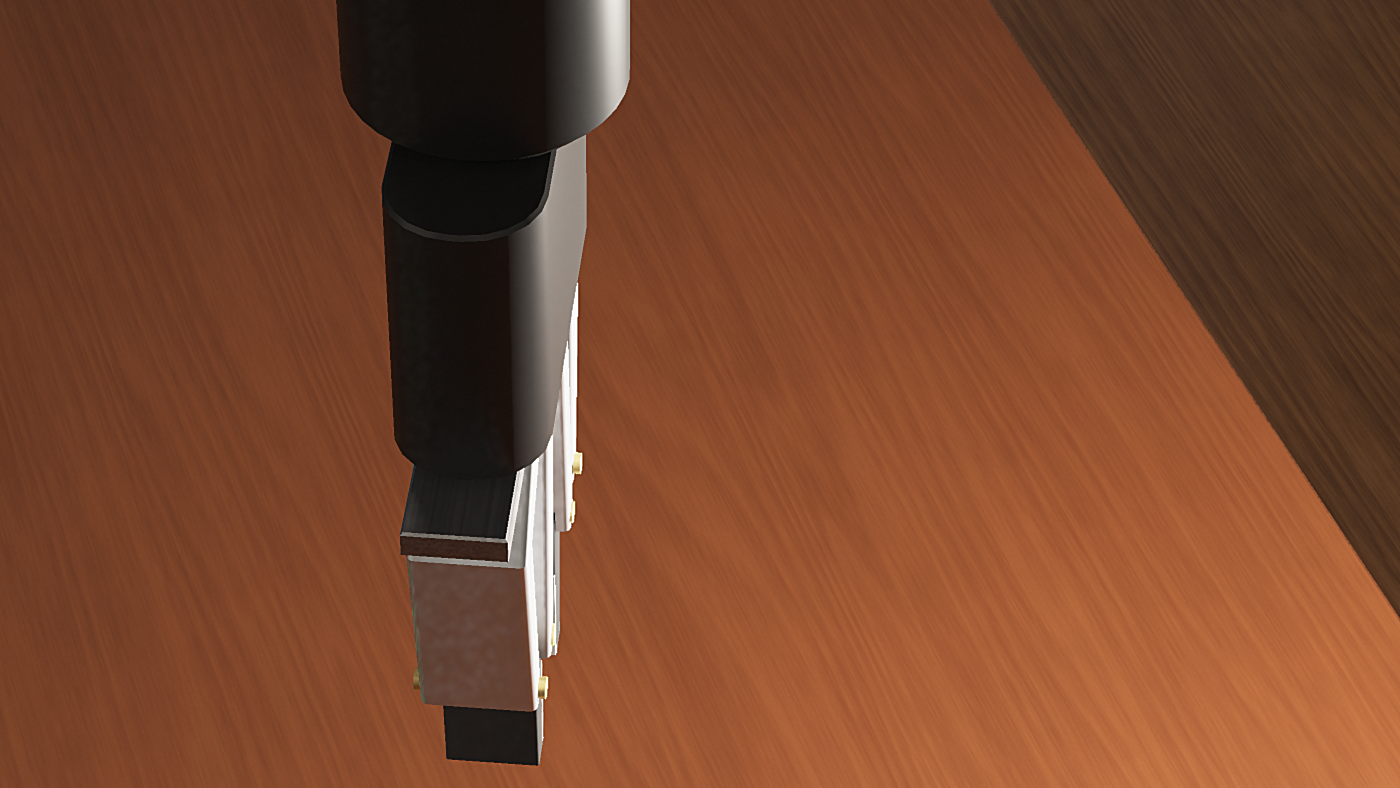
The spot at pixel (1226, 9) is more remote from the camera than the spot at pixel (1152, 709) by 153 cm.
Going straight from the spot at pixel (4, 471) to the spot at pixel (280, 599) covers 12 cm.
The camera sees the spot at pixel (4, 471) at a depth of 146 cm.
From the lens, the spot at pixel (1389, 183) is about 276 cm away.
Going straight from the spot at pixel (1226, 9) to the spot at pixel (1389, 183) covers 22 cm.
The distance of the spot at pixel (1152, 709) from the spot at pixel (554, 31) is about 70 cm.
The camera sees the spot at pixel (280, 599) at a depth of 141 cm.
